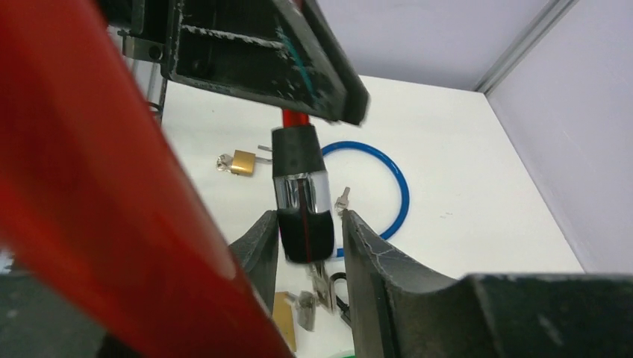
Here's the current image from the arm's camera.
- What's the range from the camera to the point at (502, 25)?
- 666 mm.
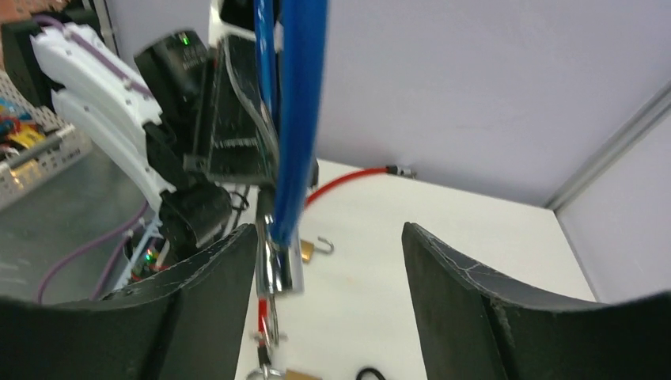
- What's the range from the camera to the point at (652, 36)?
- 558 mm.
